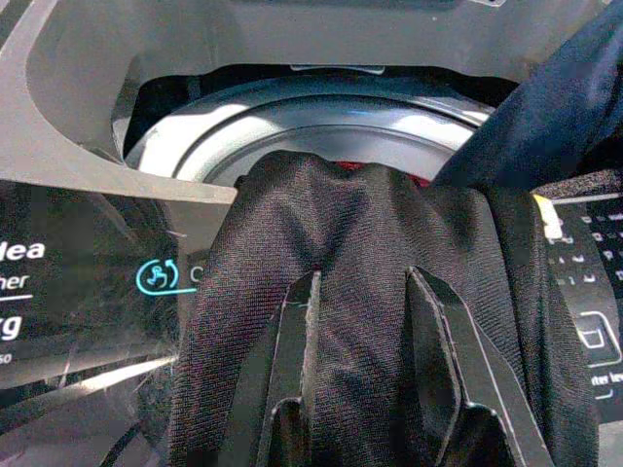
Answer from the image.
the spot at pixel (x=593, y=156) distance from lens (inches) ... 10.6
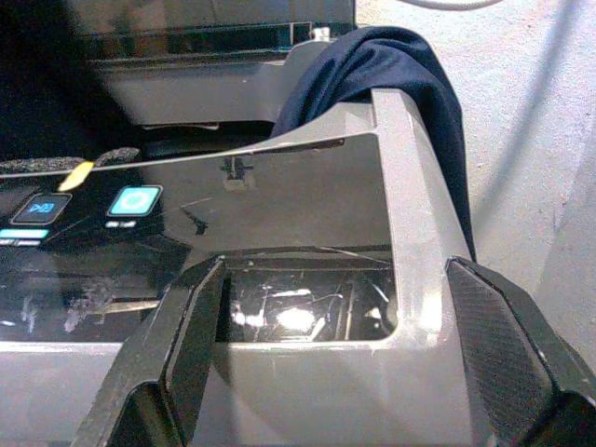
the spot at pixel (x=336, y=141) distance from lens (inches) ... 6.6
